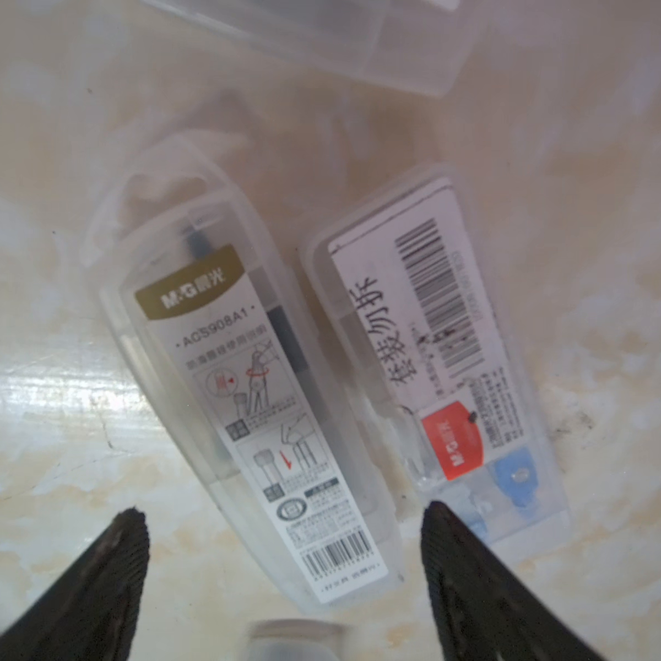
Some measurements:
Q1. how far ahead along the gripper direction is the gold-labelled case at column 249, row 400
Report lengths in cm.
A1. 1.5 centimetres

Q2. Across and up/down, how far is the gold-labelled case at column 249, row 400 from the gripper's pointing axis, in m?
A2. Left by 0.010 metres, then up by 0.027 metres

